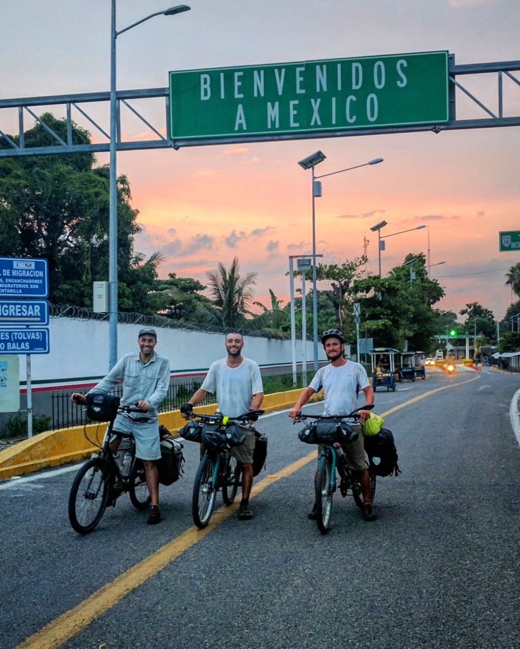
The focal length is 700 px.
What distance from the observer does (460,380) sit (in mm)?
45562

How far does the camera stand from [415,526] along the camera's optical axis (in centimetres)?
620

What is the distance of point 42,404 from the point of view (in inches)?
679

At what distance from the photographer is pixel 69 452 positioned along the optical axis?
1050cm

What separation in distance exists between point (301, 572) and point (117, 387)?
48.4 ft

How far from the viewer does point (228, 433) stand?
6367 mm

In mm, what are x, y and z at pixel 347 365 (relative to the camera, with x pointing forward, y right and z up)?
(6465, 809, -378)

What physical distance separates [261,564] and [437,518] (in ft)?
7.11

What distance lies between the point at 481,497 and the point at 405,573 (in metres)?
3.01

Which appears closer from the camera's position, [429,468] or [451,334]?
[429,468]

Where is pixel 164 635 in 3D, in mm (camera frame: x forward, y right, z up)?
(3842, -523, -1707)

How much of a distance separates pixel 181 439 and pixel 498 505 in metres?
7.67

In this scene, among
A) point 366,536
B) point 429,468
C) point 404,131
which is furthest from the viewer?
point 404,131

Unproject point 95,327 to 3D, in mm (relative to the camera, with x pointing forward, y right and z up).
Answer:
(20219, -4742, -94)

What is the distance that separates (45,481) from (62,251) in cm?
2241

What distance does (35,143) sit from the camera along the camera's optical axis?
30844 millimetres

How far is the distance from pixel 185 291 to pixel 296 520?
45615 millimetres

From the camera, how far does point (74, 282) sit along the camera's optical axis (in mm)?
29172

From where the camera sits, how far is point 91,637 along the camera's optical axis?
3848 mm

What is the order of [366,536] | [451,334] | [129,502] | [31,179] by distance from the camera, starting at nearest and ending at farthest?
1. [366,536]
2. [129,502]
3. [31,179]
4. [451,334]

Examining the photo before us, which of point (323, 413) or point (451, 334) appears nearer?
point (323, 413)

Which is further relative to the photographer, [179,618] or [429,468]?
[429,468]

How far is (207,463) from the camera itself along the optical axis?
20.3 ft
